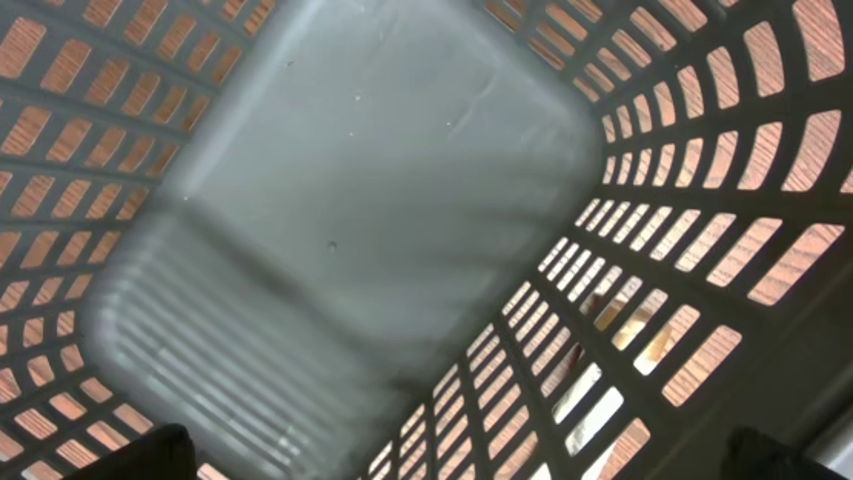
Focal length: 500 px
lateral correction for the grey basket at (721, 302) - 3.2 inches right
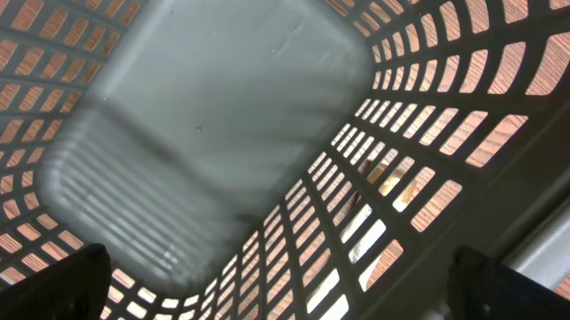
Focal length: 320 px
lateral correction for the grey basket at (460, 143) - 3.6 inches right
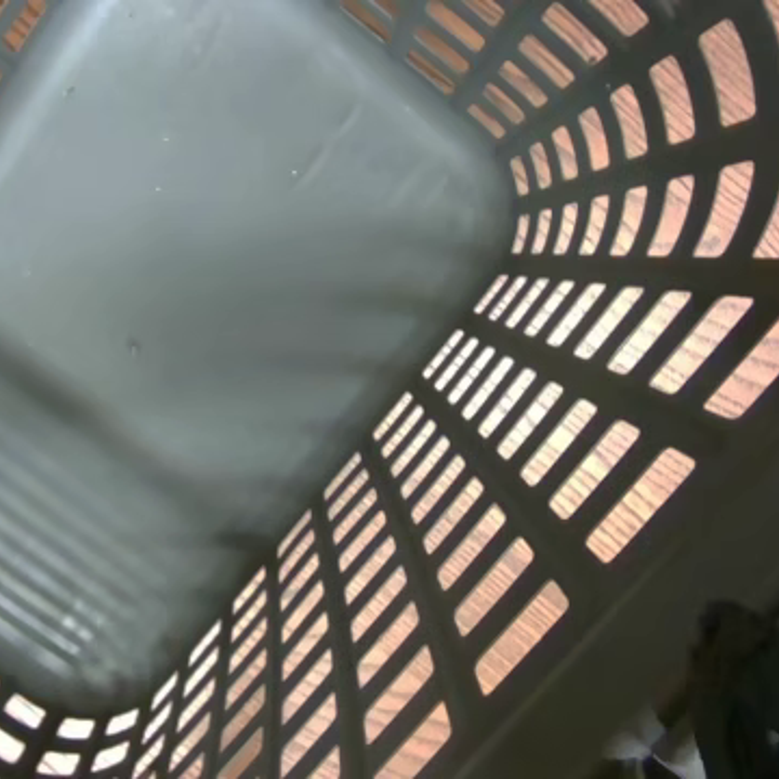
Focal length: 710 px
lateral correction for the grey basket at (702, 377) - 3.4 inches right
